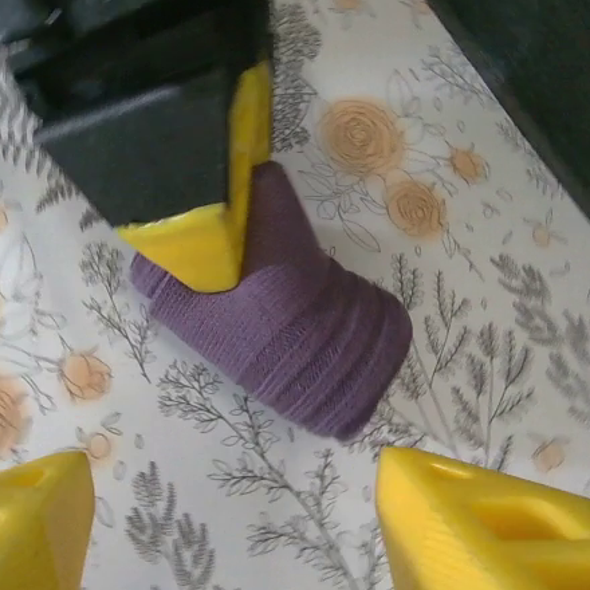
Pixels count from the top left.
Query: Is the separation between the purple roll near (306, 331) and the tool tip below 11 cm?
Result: yes
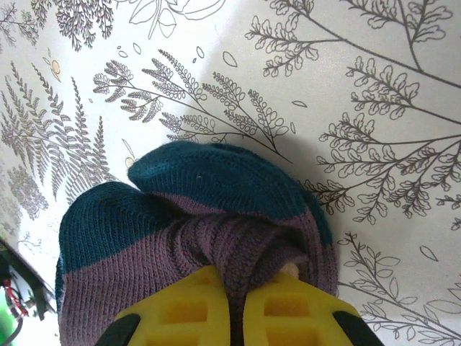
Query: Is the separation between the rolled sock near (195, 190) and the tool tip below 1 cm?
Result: no
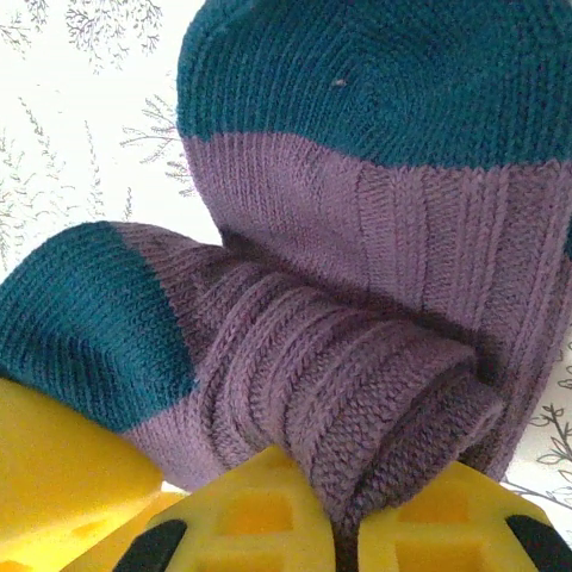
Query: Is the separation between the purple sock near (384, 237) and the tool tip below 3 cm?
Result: no
